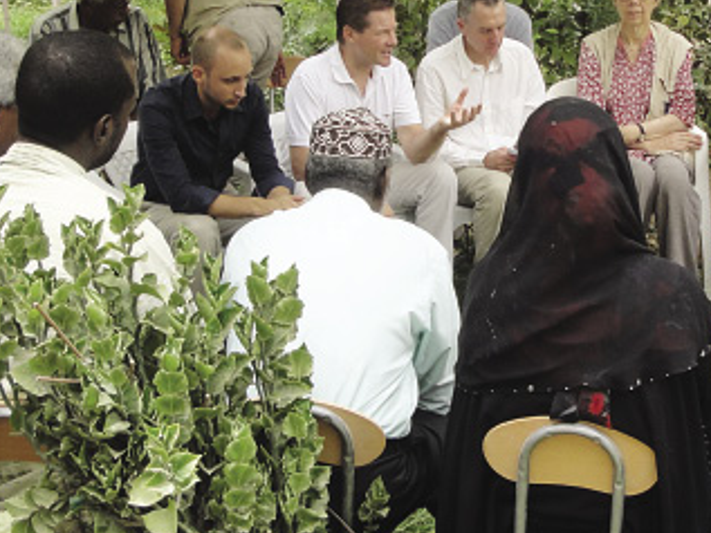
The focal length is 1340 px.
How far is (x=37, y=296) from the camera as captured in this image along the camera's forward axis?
7.82 feet

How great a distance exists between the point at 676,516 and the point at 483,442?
0.44 metres

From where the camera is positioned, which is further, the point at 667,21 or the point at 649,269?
the point at 667,21

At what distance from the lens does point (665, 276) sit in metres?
2.83

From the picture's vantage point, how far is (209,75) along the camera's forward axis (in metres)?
4.93

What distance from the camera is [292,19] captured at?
951 cm

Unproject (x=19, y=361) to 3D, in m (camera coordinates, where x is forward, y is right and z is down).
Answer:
(2.39, -0.57, 0.16)

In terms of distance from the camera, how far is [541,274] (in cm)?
287

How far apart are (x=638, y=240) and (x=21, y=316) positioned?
1.31 meters

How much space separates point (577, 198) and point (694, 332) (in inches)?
14.9

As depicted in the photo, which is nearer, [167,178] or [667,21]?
[167,178]

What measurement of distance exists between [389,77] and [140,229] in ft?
10.1

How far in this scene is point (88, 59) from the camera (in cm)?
326

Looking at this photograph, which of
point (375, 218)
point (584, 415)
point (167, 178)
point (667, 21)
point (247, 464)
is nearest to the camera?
point (247, 464)

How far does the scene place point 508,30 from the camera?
657 centimetres

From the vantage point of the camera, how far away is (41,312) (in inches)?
92.5

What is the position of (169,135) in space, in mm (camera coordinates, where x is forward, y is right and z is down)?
(5067, -688, -492)

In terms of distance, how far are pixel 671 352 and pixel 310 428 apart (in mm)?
798

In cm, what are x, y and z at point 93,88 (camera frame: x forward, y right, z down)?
(325, -62, -43)

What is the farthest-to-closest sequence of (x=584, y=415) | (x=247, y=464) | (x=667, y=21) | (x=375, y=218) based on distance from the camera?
(x=667, y=21) > (x=375, y=218) > (x=584, y=415) > (x=247, y=464)

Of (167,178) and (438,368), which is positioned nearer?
(438,368)

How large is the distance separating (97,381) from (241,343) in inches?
13.3

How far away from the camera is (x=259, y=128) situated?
521 cm
